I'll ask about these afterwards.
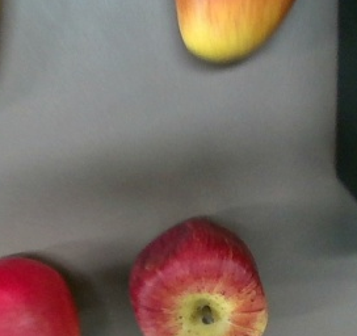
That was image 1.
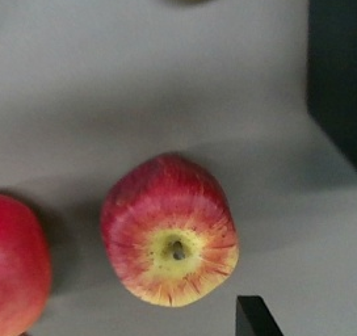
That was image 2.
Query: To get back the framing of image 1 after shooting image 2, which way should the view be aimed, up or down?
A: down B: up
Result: B
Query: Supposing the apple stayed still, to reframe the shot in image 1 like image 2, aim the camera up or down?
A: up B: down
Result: B
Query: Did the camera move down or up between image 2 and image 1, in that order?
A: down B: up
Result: B
